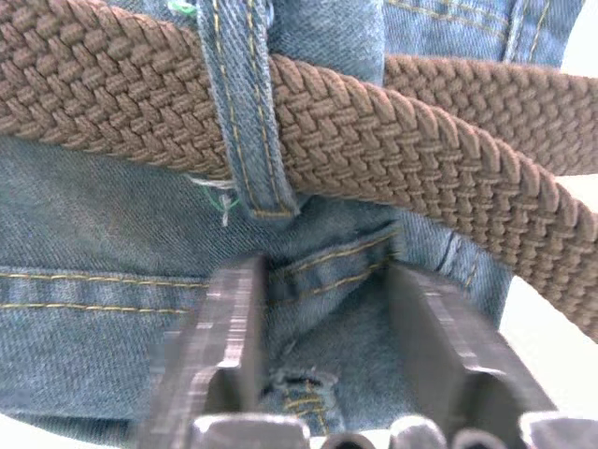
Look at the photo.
* **camera-to-point at x=299, y=78 distance (millimeters):** 73
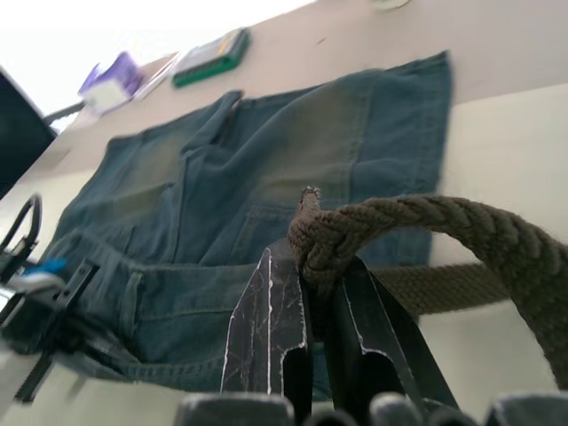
* **camera-to-point at x=99, y=170 distance (millimeters):** 549
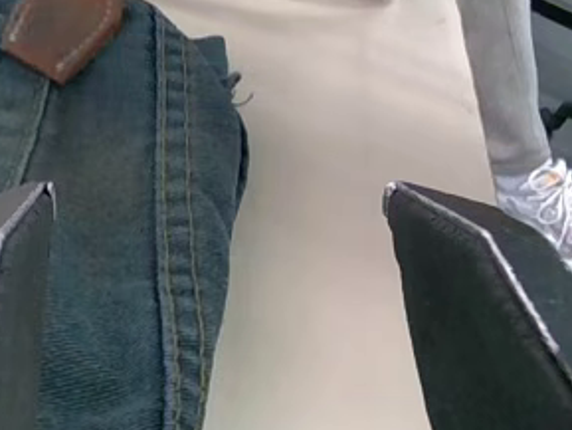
* **camera-to-point at x=436, y=98 distance (millimeters):** 325
